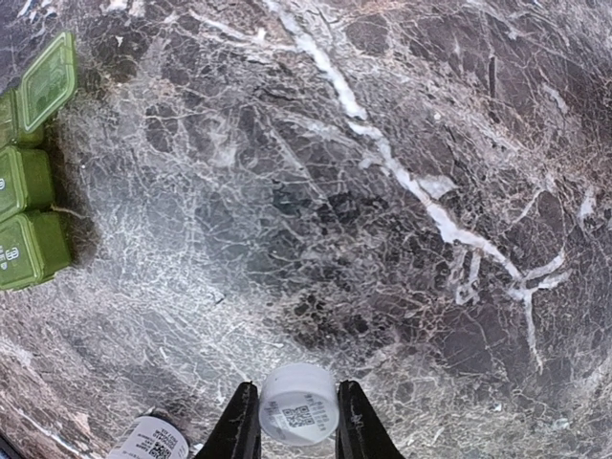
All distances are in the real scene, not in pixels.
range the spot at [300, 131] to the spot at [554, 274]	119 millimeters.
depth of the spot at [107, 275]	125 millimeters.
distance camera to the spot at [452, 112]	103 millimeters.
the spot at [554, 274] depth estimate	107 millimeters.
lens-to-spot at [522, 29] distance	93 millimeters.
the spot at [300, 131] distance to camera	109 millimeters.
